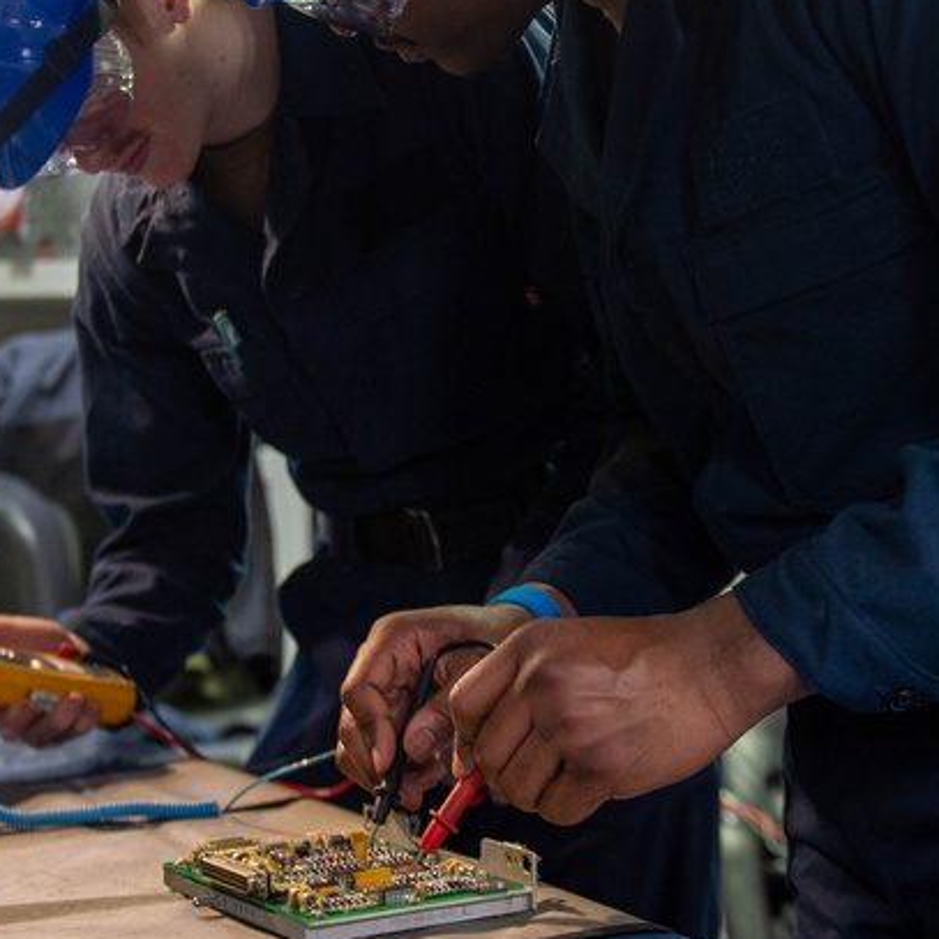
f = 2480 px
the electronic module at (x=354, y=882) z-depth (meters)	1.24
